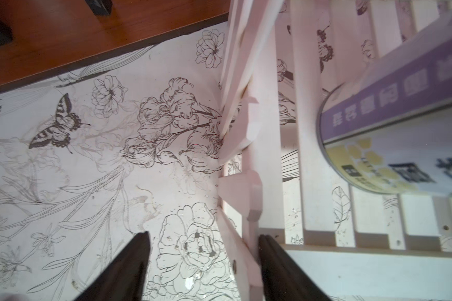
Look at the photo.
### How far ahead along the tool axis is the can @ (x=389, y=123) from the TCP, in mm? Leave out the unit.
6

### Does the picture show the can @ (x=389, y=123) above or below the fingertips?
above

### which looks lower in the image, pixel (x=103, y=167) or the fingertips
the fingertips

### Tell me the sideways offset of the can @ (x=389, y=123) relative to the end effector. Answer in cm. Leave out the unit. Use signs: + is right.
+7.7

